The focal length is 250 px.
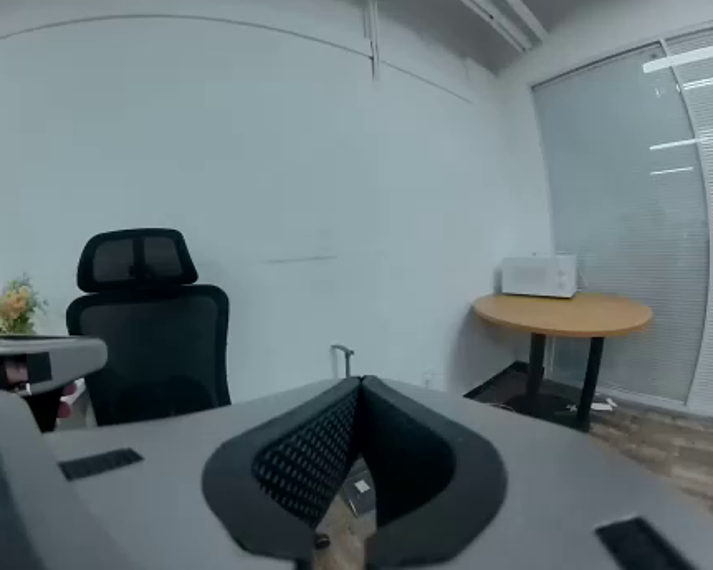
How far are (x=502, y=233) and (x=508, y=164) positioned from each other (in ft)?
2.039

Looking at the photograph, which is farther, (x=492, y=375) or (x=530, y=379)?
(x=492, y=375)

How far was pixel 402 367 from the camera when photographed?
125.0 centimetres

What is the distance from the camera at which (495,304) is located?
4.292 feet

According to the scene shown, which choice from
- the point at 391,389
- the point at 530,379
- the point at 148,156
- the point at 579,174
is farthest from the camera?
the point at 579,174

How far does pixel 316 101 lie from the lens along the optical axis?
35.94 inches

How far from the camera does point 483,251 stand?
153.9cm

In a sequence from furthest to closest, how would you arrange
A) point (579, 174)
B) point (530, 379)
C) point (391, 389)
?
point (579, 174)
point (530, 379)
point (391, 389)

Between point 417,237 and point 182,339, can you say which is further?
point 417,237

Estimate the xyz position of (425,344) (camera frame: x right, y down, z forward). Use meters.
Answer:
(0.376, 0.328, 1.319)

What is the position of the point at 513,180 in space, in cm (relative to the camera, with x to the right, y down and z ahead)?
(128.4, -83.5, 171.0)

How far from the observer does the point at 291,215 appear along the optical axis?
0.917 m

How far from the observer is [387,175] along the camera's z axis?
111.9 centimetres

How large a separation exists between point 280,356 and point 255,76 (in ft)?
3.712

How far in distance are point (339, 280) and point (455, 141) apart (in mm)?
1165

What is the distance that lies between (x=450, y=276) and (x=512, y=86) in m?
1.795

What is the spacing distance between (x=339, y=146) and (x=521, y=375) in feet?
7.047

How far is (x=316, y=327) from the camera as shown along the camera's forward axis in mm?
1006

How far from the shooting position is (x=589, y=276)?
4.364ft

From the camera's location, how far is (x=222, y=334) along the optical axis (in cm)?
74.3

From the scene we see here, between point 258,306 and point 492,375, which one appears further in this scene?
point 492,375

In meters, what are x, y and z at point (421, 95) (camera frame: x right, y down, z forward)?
(0.373, -1.111, 1.192)

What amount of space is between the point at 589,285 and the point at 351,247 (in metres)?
1.664
